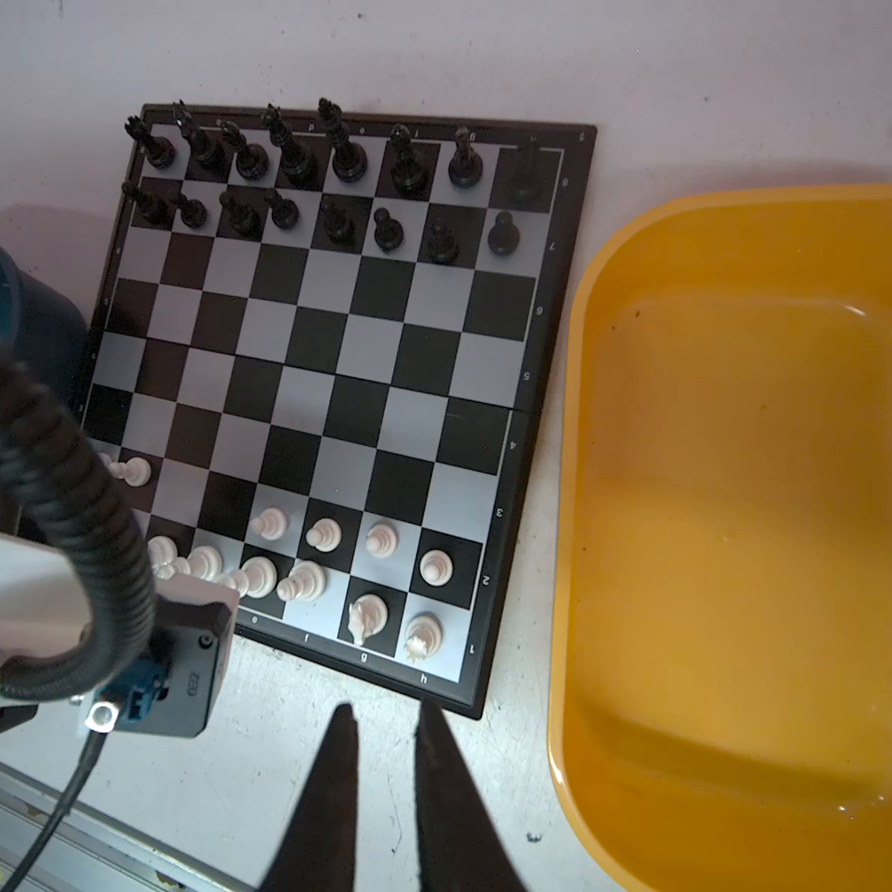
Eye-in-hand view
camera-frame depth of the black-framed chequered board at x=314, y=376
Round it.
28cm.
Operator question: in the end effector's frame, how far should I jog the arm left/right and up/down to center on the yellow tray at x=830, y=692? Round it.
Move the gripper 20cm right and 10cm down.
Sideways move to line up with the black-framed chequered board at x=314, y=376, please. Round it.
Estimate: 3cm left.
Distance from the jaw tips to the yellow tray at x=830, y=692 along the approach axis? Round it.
9cm more.
